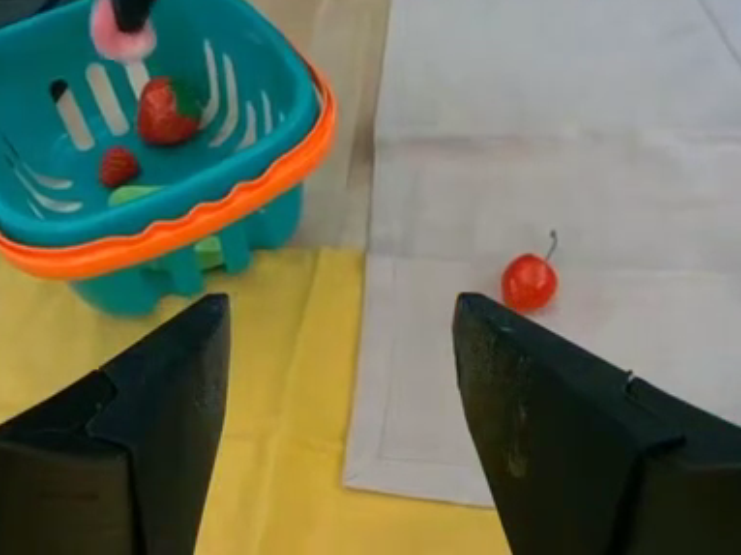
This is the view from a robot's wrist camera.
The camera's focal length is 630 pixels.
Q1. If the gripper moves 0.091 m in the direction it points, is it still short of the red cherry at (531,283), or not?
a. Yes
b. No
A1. a.

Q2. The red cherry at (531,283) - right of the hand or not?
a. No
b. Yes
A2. b.

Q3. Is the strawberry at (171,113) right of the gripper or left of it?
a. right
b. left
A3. b.

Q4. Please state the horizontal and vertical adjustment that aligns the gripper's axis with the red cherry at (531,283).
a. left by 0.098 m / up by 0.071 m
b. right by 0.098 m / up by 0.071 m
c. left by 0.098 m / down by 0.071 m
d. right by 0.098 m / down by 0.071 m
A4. d.

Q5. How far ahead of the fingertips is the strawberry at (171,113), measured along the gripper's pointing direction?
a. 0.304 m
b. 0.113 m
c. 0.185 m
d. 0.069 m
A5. a.

